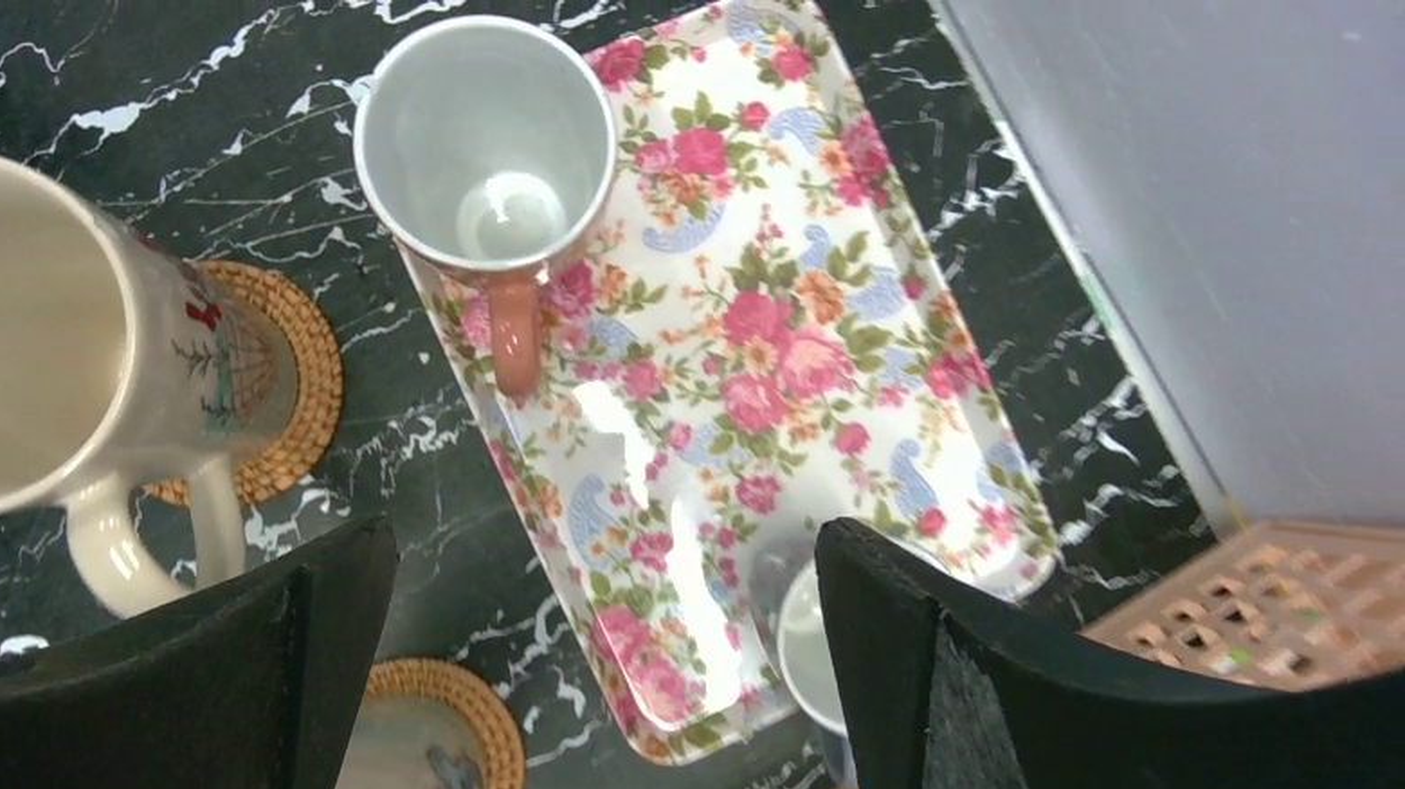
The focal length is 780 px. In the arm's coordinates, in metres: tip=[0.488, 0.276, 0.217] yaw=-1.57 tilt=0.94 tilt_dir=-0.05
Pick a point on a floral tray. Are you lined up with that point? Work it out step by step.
Floral tray: at (766, 400)
Where the gripper would land if it went straight down: (589, 510)
Error right in the picture: about 0.079 m
Error up in the picture: about 0.048 m
Picture right, in the arm's axes = (cos(yaw), sin(yaw)) = (cos(-1.57), sin(-1.57)) = (0.001, -1.000)
Picture up, in the arm's axes = (-sin(yaw), cos(yaw)) = (1.000, 0.001)
Move = error right * picture right + error up * picture up = 0.079 * (0.001, -1.000) + 0.048 * (1.000, 0.001) = (0.048, -0.079) m
Target = tip + move = (0.488, 0.276) + (0.048, -0.079) = (0.536, 0.197) m
Distance to move = sqrt(0.048^2 + (-0.079)^2) = 0.092 m
Lined up (within 0.02 m)? 0.092 >= 0.02, so no
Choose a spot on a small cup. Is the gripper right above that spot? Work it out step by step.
Small cup: at (485, 117)
Where the gripper would land if it went straight down: (589, 510)
Error right in the picture: about -0.039 m
Error up in the picture: about 0.145 m
Picture right, in the arm's axes = (cos(yaw), sin(yaw)) = (cos(-1.57), sin(-1.57)) = (0.001, -1.000)
Picture up, in the arm's axes = (-sin(yaw), cos(yaw)) = (1.000, 0.001)
Move = error right * picture right + error up * picture up = -0.039 * (0.001, -1.000) + 0.145 * (1.000, 0.001) = (0.145, 0.039) m
Target = tip + move = (0.488, 0.276) + (0.145, 0.039) = (0.633, 0.315) m
Distance to move = sqrt(0.145^2 + 0.039^2) = 0.150 m
Lined up (within 0.02 m)? 0.150 >= 0.02, so no
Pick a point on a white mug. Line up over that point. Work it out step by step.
White mug: at (87, 379)
Where the gripper would land if it went straight down: (589, 510)
Error right in the picture: about -0.175 m
Error up in the picture: about 0.048 m
Picture right, in the arm's axes = (cos(yaw), sin(yaw)) = (cos(-1.57), sin(-1.57)) = (0.001, -1.000)
Picture up, in the arm's axes = (-sin(yaw), cos(yaw)) = (1.000, 0.001)
Move = error right * picture right + error up * picture up = -0.175 * (0.001, -1.000) + 0.048 * (1.000, 0.001) = (0.048, 0.175) m
Target = tip + move = (0.488, 0.276) + (0.048, 0.175) = (0.536, 0.451) m
Distance to move = sqrt(0.048^2 + 0.175^2) = 0.181 m
Lined up to begin with (within 0.02 m)? 0.181 >= 0.02, so no
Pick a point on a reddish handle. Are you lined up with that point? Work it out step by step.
Reddish handle: at (510, 289)
Where the gripper would land if it went straight down: (589, 510)
Error right in the picture: about -0.027 m
Error up in the picture: about 0.075 m
Picture right, in the arm's axes = (cos(yaw), sin(yaw)) = (cos(-1.57), sin(-1.57)) = (0.001, -1.000)
Picture up, in the arm's axes = (-sin(yaw), cos(yaw)) = (1.000, 0.001)
Move = error right * picture right + error up * picture up = -0.027 * (0.001, -1.000) + 0.075 * (1.000, 0.001) = (0.075, 0.027) m
Target = tip + move = (0.488, 0.276) + (0.075, 0.027) = (0.563, 0.303) m
Distance to move = sqrt(0.075^2 + 0.027^2) = 0.080 m
Lined up (within 0.02 m)? 0.080 >= 0.02, so no
